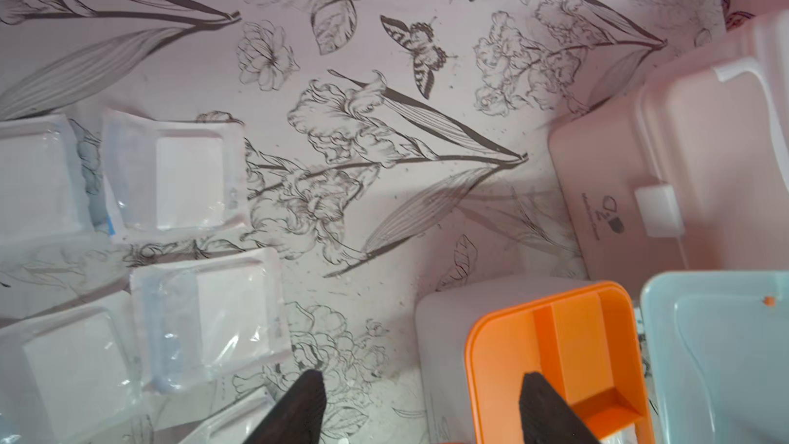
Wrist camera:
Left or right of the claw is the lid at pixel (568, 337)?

Right.

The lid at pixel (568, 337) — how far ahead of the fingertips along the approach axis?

~13.4 cm.

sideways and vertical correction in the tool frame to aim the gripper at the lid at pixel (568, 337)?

12.0 cm to the right, then 12.7 cm down.

